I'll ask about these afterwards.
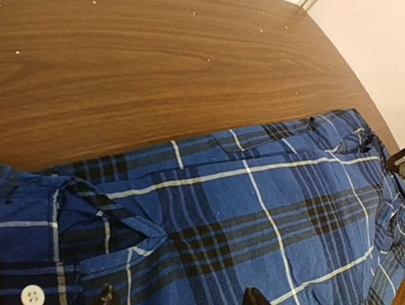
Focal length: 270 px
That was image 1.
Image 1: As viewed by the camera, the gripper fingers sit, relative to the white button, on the right.
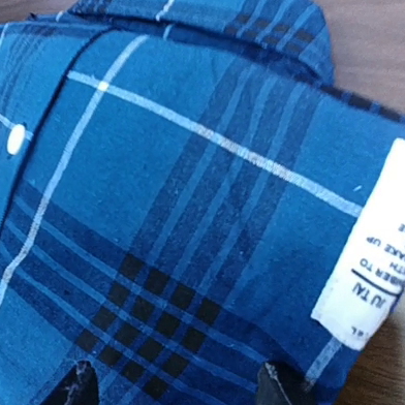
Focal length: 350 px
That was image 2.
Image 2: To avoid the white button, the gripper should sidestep right.
